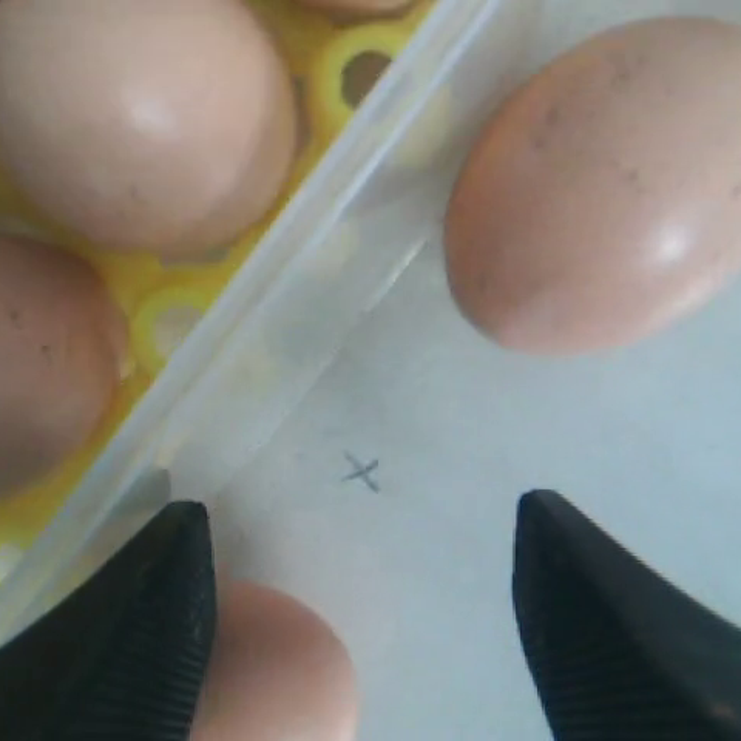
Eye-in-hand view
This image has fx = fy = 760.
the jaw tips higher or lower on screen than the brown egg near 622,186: lower
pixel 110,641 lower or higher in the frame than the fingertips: lower
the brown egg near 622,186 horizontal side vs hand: right
